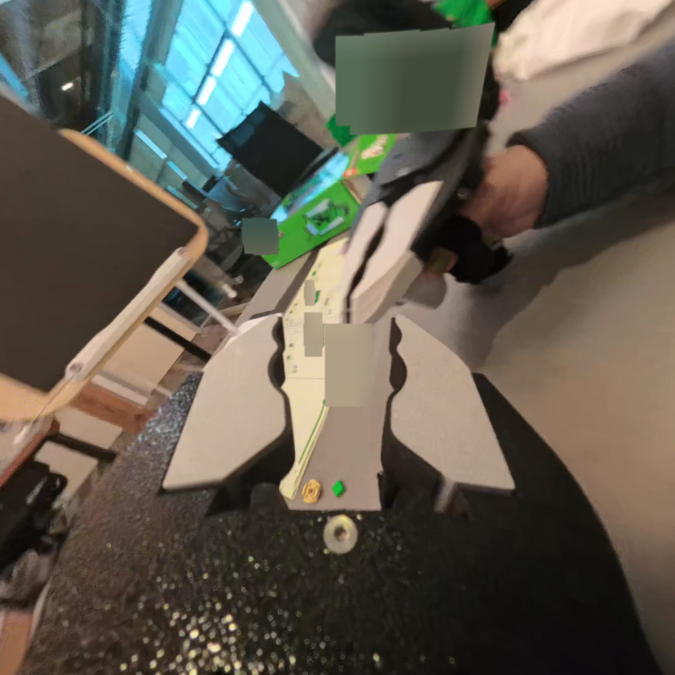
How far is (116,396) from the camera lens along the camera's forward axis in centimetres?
201.2

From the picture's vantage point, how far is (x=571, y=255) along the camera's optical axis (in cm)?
20.4

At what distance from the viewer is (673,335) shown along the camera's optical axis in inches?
5.59

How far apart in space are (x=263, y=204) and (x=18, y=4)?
2453 millimetres

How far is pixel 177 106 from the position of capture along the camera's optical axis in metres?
4.529

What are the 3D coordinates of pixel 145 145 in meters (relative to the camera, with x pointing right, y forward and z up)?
(-3.362, 4.947, 3.356)

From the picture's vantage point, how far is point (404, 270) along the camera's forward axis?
0.151 meters

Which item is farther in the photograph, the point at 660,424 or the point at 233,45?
the point at 233,45

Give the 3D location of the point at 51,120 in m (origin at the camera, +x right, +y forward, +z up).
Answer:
(-3.632, 3.596, 2.757)

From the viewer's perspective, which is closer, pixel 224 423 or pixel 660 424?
pixel 224 423

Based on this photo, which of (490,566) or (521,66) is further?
(521,66)

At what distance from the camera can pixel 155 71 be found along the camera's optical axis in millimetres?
4131

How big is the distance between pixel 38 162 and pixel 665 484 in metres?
0.631

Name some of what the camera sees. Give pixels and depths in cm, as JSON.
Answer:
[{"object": "instruction booklet", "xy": [307, 420], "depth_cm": 27.5}, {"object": "dark board", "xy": [73, 219], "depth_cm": 35.7}, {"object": "green box", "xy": [314, 219], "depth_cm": 52.2}]

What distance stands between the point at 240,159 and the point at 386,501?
4.600 ft

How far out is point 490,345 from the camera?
0.203 m

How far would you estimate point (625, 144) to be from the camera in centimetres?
16.1

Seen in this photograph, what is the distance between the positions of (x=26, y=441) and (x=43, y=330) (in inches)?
54.11
